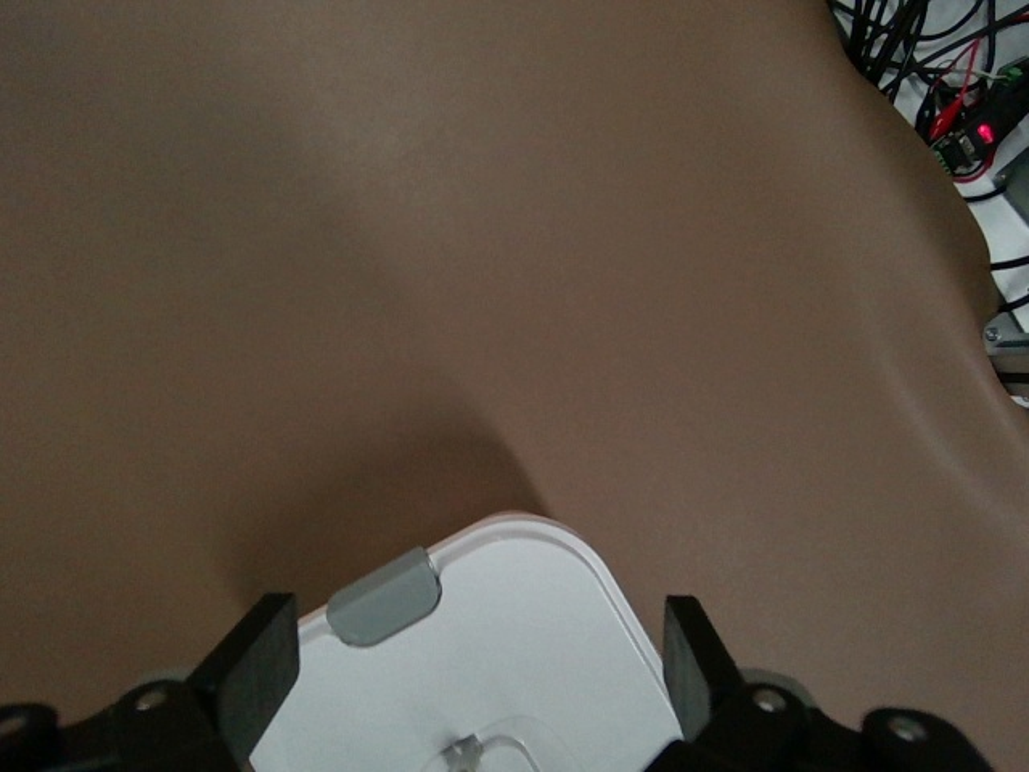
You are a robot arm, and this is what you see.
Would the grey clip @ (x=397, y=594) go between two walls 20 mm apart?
No

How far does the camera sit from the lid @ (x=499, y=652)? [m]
That's 0.354 m.

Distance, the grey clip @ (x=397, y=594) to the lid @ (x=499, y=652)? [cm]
Looks like 6.7 cm.

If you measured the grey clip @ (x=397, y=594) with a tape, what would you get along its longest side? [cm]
I'd put the grey clip @ (x=397, y=594) at 6.5 cm.

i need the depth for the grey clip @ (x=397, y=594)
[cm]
It's roughly 34.5 cm from the lens.

